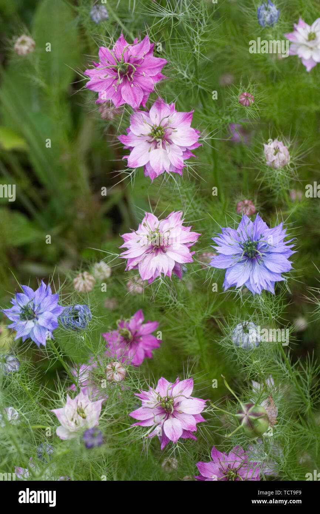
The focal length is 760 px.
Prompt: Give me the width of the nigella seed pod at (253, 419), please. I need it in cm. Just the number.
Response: 1.8

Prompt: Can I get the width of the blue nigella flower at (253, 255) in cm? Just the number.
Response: 4.4

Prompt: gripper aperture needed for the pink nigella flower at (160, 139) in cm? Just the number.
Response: 4.1

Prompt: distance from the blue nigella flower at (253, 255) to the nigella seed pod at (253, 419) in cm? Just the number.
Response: 8.6

